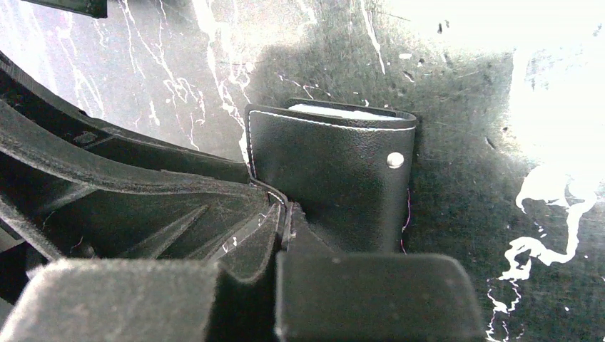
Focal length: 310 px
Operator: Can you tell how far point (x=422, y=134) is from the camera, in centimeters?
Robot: 13.1 cm
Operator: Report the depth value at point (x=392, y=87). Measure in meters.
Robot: 0.131 m
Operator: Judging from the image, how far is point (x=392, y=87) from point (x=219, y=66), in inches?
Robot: 3.8 in
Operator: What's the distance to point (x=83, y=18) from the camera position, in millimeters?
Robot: 217 mm
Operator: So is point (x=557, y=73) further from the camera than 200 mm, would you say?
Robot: nope
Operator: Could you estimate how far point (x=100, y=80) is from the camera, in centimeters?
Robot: 23.2 cm
